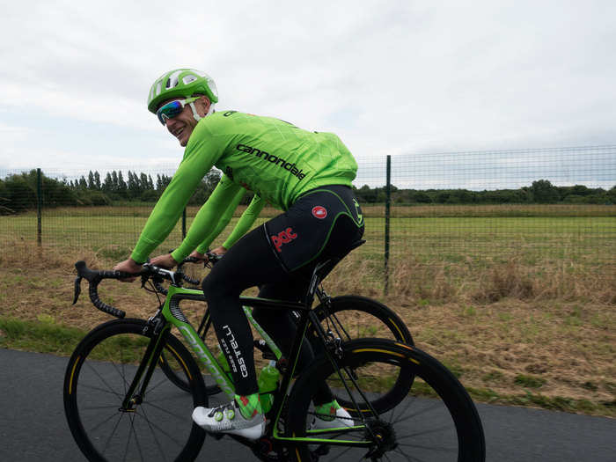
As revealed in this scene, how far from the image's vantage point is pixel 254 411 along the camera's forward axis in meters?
2.14

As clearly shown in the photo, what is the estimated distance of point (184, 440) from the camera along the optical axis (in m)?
2.66

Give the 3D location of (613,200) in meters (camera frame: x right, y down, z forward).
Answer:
(4.61, -0.46, 6.58)

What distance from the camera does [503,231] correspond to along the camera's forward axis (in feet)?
26.1

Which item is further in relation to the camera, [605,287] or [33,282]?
[33,282]

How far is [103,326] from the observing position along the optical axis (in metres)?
2.38

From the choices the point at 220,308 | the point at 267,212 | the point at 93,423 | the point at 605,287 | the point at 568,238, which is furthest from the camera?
the point at 267,212

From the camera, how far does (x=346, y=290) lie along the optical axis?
22.0 ft

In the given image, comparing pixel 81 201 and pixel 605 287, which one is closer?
pixel 605 287

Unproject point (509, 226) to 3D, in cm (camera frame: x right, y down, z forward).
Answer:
(360, -8, 778)

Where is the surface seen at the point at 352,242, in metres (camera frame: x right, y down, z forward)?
(0.22, 0.06, 2.19)

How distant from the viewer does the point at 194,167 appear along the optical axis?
83.5 inches

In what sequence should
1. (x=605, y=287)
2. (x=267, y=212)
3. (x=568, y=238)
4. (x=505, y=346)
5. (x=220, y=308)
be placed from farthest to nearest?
(x=267, y=212) > (x=568, y=238) > (x=605, y=287) > (x=505, y=346) > (x=220, y=308)

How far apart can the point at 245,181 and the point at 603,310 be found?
537 cm

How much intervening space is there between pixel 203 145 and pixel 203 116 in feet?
1.27

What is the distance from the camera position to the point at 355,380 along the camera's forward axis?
2002mm

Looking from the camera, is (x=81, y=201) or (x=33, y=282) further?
(x=81, y=201)

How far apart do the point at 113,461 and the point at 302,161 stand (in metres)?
1.96

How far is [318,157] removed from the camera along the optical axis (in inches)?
86.7

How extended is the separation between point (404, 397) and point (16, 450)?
229 cm

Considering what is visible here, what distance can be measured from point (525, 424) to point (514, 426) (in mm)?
82

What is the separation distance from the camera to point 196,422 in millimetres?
2168

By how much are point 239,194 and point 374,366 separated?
4.71 feet
